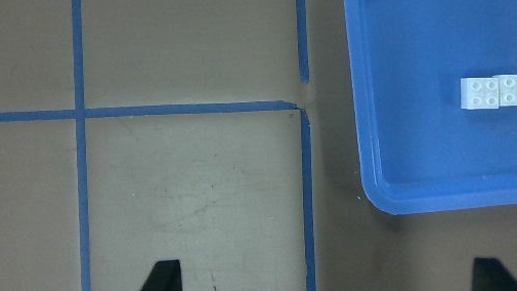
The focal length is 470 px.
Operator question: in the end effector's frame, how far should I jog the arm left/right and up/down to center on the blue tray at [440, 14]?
14.3 cm right and 10.2 cm up
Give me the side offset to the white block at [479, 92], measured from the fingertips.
17.7 cm right
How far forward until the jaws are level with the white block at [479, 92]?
about 33.2 cm
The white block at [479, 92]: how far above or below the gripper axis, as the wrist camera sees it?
2.2 cm up
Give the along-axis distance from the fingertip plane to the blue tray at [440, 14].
about 36.1 cm
